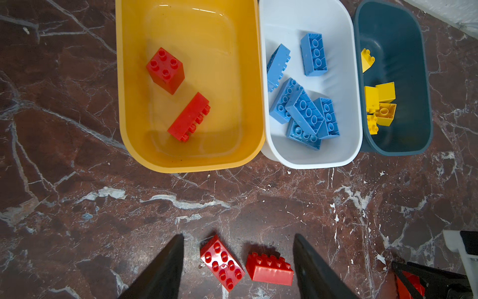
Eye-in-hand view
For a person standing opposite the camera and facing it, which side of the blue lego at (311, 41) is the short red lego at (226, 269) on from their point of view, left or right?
right
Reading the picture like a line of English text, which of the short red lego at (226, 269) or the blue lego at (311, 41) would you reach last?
the blue lego
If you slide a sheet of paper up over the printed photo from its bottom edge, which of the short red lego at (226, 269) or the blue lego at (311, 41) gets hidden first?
the short red lego
